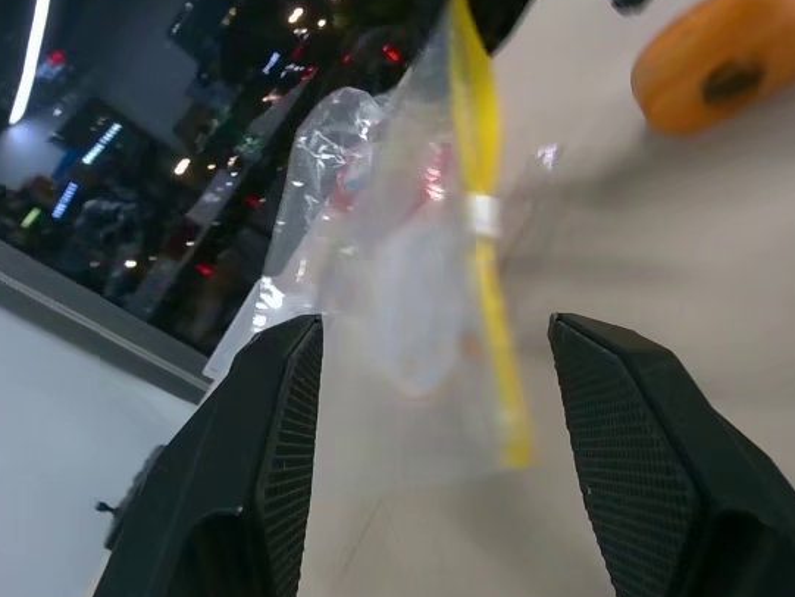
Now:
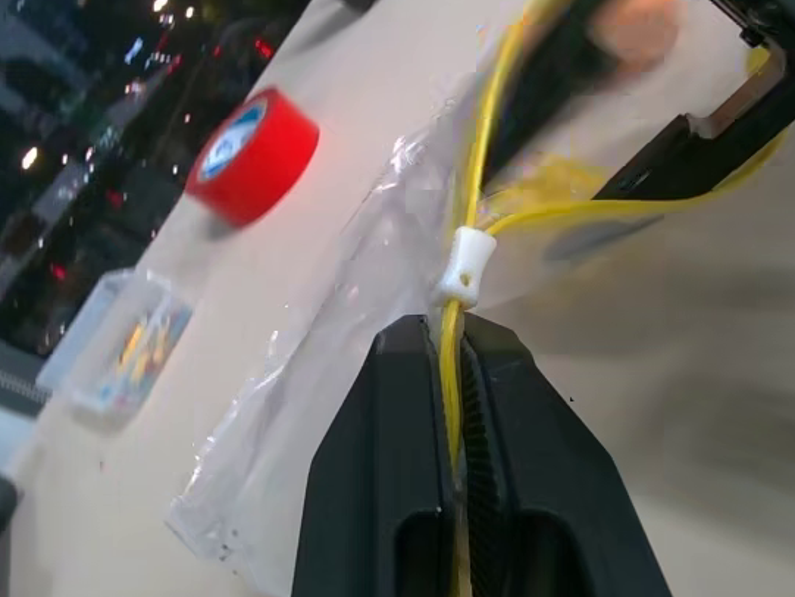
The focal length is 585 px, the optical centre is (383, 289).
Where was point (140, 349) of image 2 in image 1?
hidden
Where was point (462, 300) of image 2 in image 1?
moved
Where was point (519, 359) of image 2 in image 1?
on the gripper
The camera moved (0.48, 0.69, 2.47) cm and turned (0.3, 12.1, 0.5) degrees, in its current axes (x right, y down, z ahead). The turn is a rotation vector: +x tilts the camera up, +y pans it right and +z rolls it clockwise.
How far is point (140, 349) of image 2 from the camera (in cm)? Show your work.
Match in image 1: hidden, so can't triangulate
Depth by eye: about 41.1 cm
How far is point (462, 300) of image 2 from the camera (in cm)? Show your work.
Match in image 1: it moved, so can't triangulate
Depth by eye: about 9.1 cm
